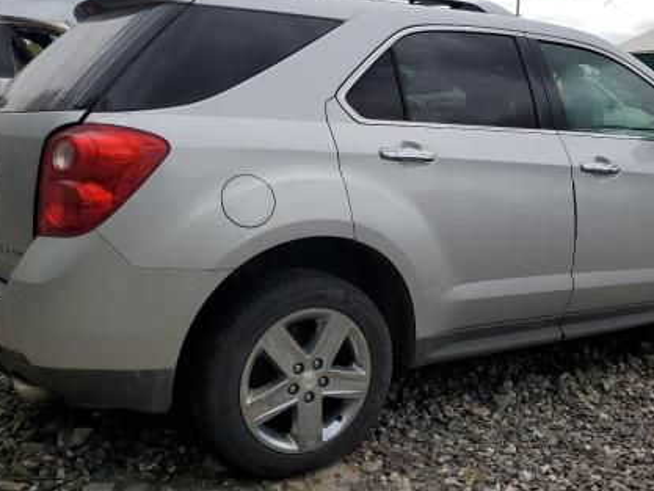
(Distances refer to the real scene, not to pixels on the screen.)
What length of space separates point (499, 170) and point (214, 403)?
139cm

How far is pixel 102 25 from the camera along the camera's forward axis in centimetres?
284

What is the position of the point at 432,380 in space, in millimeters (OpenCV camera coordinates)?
(496, 636, 3695)

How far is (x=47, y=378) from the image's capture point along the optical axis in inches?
97.8

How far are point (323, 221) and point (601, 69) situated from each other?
1.79 m

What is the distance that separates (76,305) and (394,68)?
4.65ft

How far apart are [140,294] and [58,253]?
26 centimetres

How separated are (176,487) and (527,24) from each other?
7.81ft

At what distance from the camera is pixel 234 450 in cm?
262

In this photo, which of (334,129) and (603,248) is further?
(603,248)

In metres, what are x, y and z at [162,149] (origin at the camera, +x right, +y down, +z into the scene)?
(-0.49, -0.29, 2.41)

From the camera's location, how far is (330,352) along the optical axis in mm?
2721

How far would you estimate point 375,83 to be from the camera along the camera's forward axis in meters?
2.89

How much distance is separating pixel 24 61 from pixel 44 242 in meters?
5.61

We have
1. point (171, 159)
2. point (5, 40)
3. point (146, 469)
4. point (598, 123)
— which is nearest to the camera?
point (171, 159)

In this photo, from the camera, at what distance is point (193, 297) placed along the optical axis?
246 centimetres

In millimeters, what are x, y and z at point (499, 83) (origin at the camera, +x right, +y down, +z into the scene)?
(714, -669, 3216)

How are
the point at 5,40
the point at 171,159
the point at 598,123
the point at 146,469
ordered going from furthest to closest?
the point at 5,40 > the point at 598,123 > the point at 146,469 > the point at 171,159

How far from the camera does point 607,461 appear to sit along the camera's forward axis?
2.98 meters

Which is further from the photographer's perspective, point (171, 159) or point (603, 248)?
point (603, 248)

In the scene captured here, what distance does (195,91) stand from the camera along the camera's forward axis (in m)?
2.56

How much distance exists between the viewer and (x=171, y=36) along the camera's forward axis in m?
2.60
